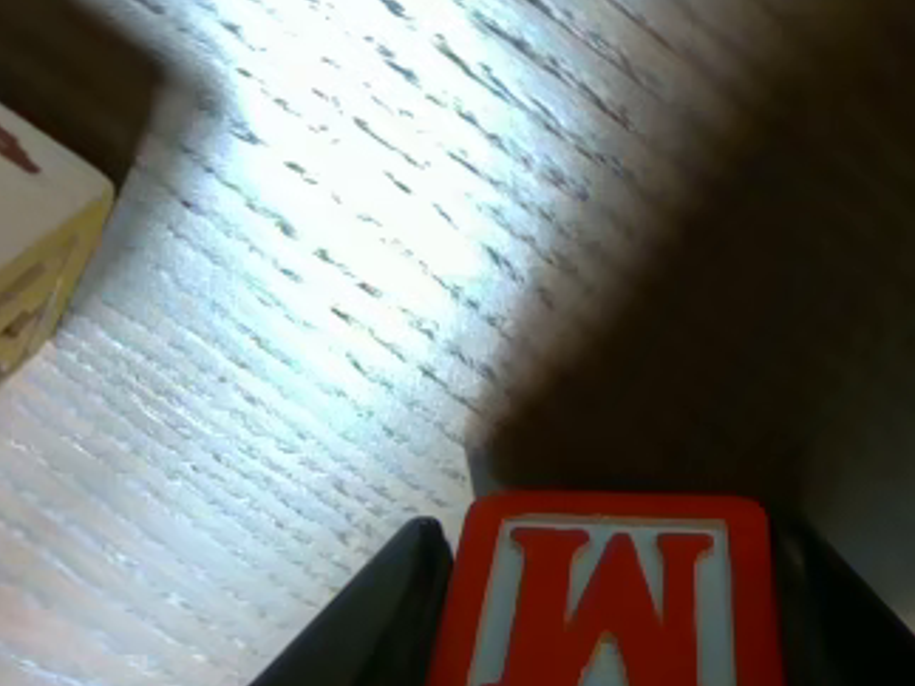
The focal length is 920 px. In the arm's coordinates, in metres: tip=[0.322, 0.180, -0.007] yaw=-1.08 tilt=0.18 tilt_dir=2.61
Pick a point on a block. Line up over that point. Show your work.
Block: at (610, 644)
Where the gripper would land: (601, 536)
Gap right in the image ≈ 0.004 m
Gap up in the image ≈ 0.012 m, ignoring height (the point only appears below the landing spot because of the viewpoint)
Image right, in the arm's axes = (cos(yaw), sin(yaw)) = (cos(-1.08), sin(-1.08)) = (0.471, -0.882)
Image up, in the arm's axes = (-sin(yaw), cos(yaw)) = (0.882, 0.471)
Move = gap right · image right + gap up · image up = 0.004 · (0.471, -0.882) + 0.012 · (0.882, 0.471) = (0.012, 0.002) m
New position = tip + move = (0.322, 0.180) + (0.012, 0.002) = (0.334, 0.182) m
Length of the move = √(0.012² + 0.002²) = 0.012 m
Lined up to begin with (within 0.02 m)? 0.012 < 0.02, so yes
